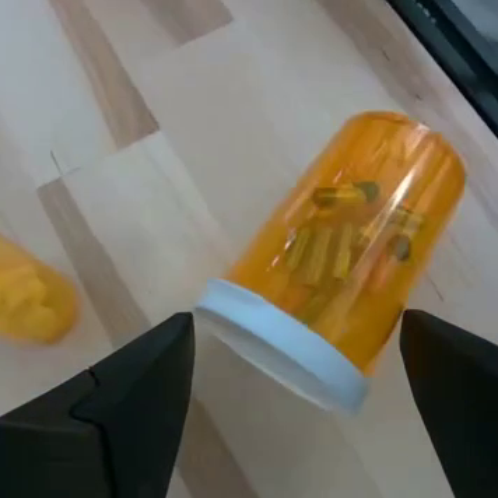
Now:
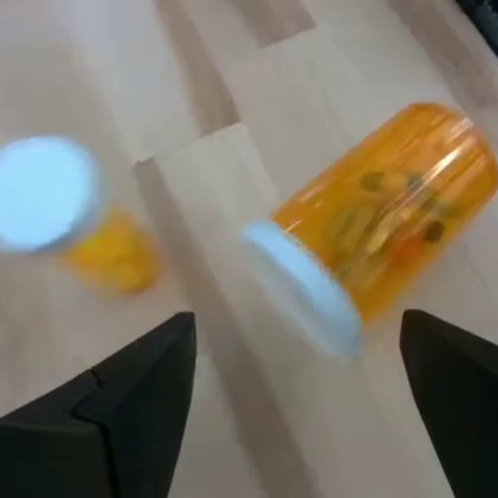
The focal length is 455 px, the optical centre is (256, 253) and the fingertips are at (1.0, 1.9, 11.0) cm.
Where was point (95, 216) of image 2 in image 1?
out of view
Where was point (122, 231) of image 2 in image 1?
[28, 267]
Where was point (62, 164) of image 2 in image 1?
out of view
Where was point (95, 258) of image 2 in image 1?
out of view
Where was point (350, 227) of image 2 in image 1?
[310, 254]
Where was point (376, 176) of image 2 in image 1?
[329, 193]
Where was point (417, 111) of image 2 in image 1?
[369, 120]
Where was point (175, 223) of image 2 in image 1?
[93, 251]
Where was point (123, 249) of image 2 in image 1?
[33, 289]
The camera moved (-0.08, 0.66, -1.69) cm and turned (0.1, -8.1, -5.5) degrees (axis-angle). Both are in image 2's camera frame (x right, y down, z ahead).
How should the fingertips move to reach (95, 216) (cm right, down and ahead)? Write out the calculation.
Same point in image 1: out of view, so can't triangulate
Depth by eye ≈ 9.7 cm
Right of the camera = (x − centre x) × depth ÷ focal length = (95 − 256) × 9.7 ÷ 455 = -3.4 cm
Down from the camera = (y − centre y) × depth ÷ focal length = (216 − 253) × 9.7 ÷ 455 = -0.8 cm
From the fingertips = (right, down, depth) − fingertips = (-3.4, -0.8, 9.7) − (1.0, 1.9, 11.0) = (-4.4, -2.7, -1.3) cm
Is that point where the fingertips would close? no
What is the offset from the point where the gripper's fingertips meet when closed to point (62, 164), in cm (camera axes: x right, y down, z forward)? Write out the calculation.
Same point in image 1: out of view, so can't triangulate
Depth by eye ≈ 9.8 cm
Right of the camera = (x − centre x) × depth ÷ focal length = (62 − 256) × 9.8 ÷ 455 = -4.2 cm
Down from the camera = (y − centre y) × depth ÷ focal length = (164 − 253) × 9.8 ÷ 455 = -1.9 cm
From the fingertips = (right, down, depth) − fingertips = (-4.2, -1.9, 9.8) − (1.0, 1.9, 11.0) = (-5.2, -3.8, -1.2) cm
Is that point where the fingertips would close? no
